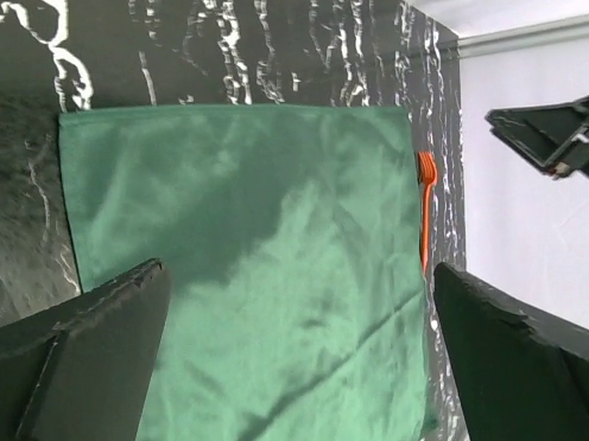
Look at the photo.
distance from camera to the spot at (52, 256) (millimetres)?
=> I'd estimate 242 mm.
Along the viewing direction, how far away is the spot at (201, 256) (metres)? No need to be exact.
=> The camera is 0.32 m from the spot at (201, 256).
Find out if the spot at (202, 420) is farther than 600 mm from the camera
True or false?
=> false
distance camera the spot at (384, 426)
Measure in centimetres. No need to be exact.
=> The depth is 57 cm.
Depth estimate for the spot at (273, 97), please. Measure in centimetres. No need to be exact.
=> Roughly 38 cm from the viewpoint.
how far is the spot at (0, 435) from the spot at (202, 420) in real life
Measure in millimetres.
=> Roughly 283 mm.
